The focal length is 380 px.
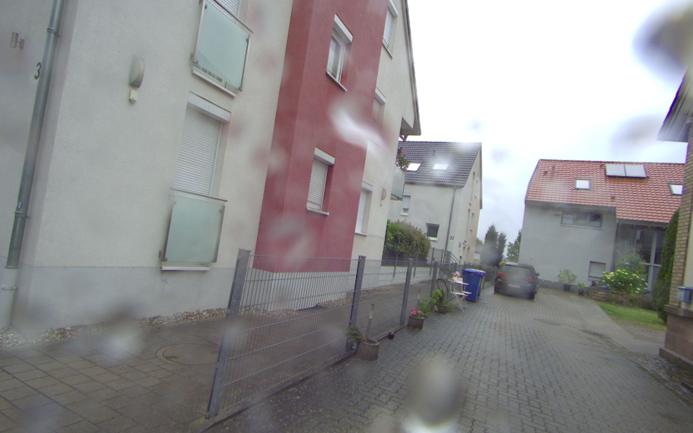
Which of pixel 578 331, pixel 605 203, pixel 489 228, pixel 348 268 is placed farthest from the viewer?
pixel 489 228

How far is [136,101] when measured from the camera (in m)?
4.95

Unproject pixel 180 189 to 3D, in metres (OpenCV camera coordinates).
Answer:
(-2.57, -0.40, 5.86)

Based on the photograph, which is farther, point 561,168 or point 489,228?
point 489,228

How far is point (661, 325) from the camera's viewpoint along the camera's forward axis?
14181 mm

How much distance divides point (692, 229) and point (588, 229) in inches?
771

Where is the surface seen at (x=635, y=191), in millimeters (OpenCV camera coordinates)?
(19544, -1595, 25733)

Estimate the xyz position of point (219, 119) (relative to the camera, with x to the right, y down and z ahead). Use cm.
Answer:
(-209, -154, 626)

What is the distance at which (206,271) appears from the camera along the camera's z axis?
6.19 meters

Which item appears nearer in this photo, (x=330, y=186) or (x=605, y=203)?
(x=330, y=186)

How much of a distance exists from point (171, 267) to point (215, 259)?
731 mm

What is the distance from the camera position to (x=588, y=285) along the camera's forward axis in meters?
25.2

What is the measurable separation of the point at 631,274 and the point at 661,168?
474 inches

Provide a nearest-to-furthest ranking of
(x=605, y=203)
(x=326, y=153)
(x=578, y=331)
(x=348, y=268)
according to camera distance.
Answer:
(x=326, y=153) < (x=348, y=268) < (x=578, y=331) < (x=605, y=203)

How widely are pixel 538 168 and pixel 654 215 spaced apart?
368 inches

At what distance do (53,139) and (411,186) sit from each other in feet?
77.8

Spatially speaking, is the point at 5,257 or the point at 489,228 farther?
the point at 489,228

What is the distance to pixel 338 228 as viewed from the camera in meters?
9.17

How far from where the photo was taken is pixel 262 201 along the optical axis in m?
7.34

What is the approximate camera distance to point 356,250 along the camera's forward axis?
37.6 ft

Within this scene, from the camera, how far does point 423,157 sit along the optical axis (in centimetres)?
2948

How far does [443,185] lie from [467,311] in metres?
15.8

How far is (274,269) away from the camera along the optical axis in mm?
7076
